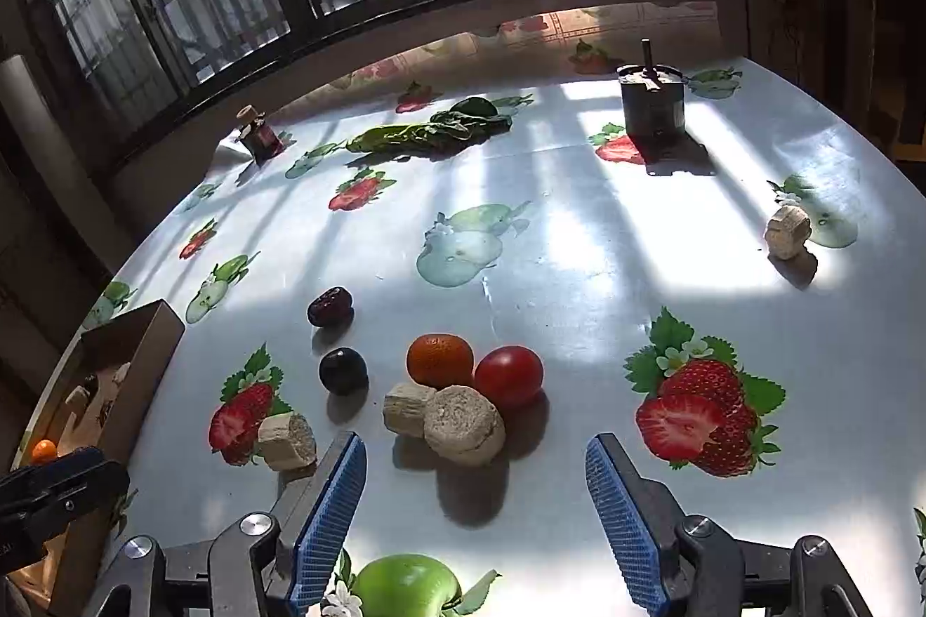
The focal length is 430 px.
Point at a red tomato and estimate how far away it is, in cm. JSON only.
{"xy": [509, 375], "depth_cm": 18.6}
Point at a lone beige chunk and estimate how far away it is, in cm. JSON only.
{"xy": [788, 231], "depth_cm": 19.4}
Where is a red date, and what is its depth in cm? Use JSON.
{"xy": [330, 305], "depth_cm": 26.7}
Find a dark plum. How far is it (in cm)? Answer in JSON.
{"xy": [342, 370], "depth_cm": 22.4}
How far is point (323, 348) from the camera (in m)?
0.266
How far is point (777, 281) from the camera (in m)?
0.201
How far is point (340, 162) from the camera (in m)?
0.491
